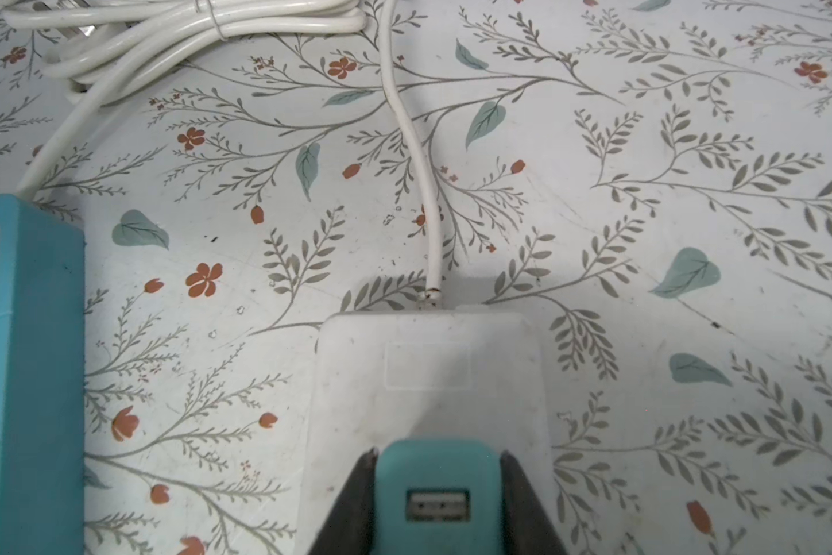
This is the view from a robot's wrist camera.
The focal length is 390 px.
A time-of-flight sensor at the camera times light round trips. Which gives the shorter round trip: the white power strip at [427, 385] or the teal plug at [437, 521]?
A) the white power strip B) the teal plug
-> B
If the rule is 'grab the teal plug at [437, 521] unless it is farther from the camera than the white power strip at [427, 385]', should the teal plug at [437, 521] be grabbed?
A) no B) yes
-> B
